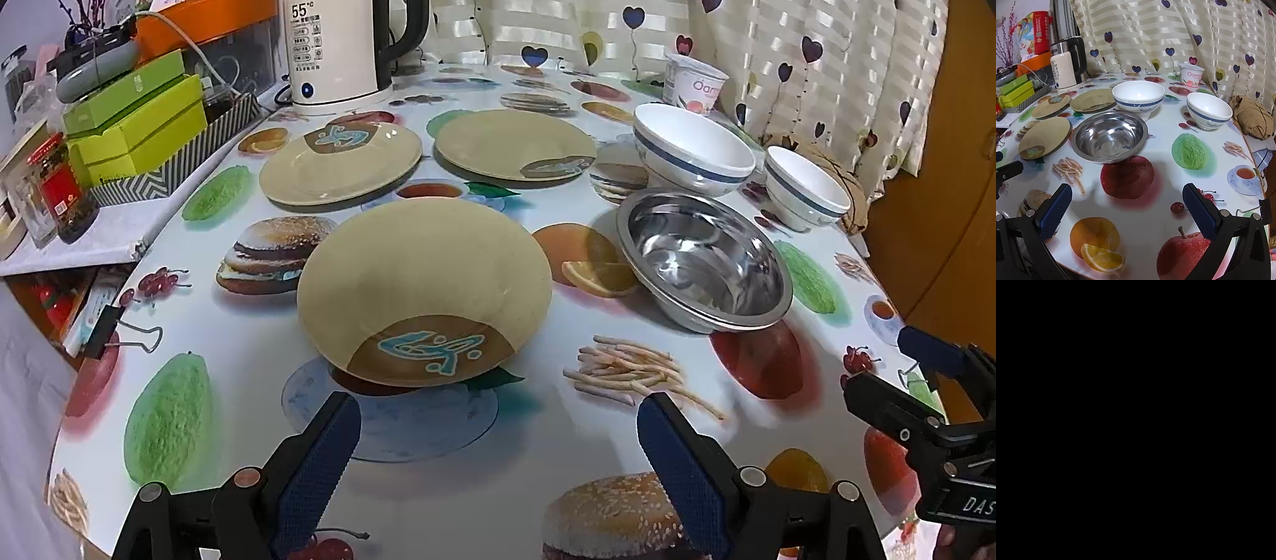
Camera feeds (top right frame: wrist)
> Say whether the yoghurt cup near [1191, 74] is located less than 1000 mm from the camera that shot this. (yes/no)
yes
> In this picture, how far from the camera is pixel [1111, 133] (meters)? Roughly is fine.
It's 0.26 m away.
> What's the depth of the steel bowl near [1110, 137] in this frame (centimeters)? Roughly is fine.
Maybe 26 cm.
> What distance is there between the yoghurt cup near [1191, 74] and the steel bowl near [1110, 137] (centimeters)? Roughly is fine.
My estimate is 43 cm.
